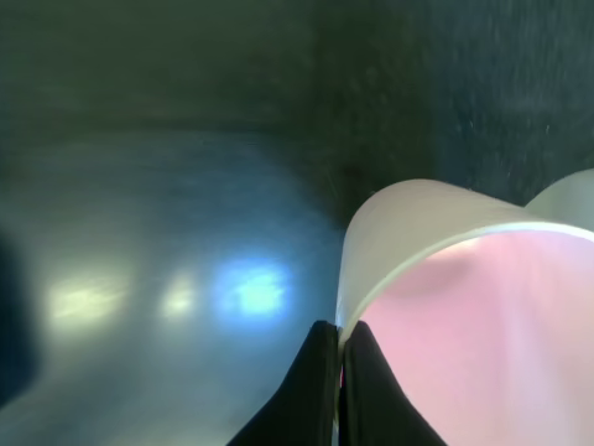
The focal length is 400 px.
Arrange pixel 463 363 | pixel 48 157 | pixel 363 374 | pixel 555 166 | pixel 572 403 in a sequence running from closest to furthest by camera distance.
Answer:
pixel 363 374, pixel 572 403, pixel 463 363, pixel 48 157, pixel 555 166

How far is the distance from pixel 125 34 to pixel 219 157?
0.056 m

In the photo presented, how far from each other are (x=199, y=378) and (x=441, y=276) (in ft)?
0.400

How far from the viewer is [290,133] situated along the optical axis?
0.174m

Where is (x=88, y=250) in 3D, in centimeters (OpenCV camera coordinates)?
(-8.5, 1.1, 16.7)

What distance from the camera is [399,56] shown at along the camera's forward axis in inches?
6.92

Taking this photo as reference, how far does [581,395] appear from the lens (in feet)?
0.334

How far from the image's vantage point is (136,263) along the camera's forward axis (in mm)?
173

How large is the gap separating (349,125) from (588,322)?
11.7 centimetres

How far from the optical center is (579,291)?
0.355ft

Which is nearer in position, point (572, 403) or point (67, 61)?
point (572, 403)

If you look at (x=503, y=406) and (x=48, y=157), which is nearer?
(x=503, y=406)

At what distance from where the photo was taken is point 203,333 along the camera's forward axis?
0.188 metres

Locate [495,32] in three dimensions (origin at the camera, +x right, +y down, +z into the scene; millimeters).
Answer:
(94, -90, 184)

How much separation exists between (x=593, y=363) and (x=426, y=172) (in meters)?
0.113

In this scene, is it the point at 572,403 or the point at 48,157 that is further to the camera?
the point at 48,157

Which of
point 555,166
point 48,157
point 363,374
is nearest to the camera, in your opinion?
point 363,374

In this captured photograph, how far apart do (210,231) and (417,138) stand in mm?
105

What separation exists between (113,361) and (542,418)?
0.167 m

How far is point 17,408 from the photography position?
0.579 ft

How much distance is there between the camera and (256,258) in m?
0.185

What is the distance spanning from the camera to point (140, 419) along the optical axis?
0.628 ft

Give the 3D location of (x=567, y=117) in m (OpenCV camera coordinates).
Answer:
(0.144, -0.056, 0.205)
